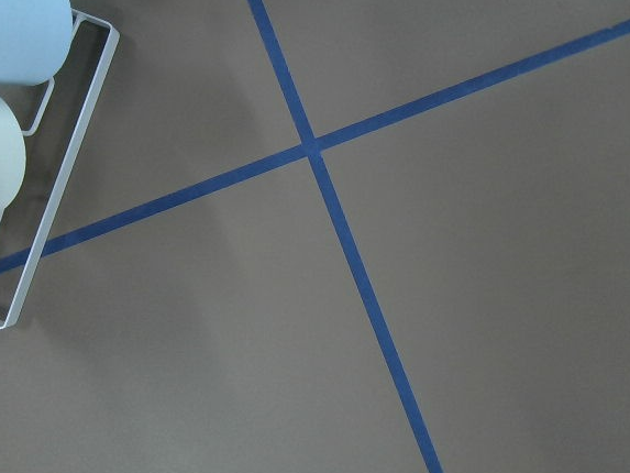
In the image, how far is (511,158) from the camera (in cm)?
36.7

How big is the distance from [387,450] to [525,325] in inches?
5.25

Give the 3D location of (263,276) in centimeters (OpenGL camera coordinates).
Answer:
(-3.7, -2.9, -36.4)

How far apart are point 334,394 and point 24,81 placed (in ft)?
0.91

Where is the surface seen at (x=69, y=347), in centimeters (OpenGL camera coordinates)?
(-17.3, -7.8, -36.1)

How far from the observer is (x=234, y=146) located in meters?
0.36

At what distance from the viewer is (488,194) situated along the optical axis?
1.205ft

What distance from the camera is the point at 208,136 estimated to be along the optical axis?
1.182 ft

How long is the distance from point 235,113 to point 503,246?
0.699ft

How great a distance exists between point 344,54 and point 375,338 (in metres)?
0.20

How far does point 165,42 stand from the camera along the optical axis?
1.175 ft

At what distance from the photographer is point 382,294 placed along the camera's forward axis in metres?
0.37

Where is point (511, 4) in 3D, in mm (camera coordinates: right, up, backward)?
(141, 166, -365)

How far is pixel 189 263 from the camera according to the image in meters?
0.36

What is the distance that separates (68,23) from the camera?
0.27m

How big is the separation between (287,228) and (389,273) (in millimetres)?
80

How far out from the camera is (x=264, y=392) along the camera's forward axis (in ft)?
1.20

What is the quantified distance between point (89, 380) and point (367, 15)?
325mm
